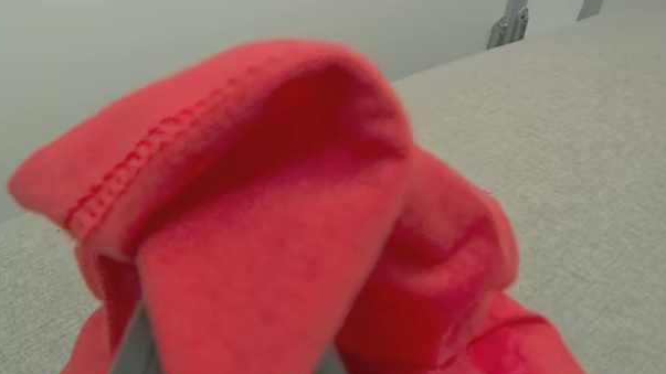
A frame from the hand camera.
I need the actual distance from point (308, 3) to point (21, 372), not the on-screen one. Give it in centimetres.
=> Around 64.5 cm.
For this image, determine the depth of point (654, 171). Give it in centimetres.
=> It's 38.8 cm away.
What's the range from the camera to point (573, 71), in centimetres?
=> I'd say 52.8 cm.
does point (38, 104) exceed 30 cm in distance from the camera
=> Yes
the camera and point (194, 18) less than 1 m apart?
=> Yes
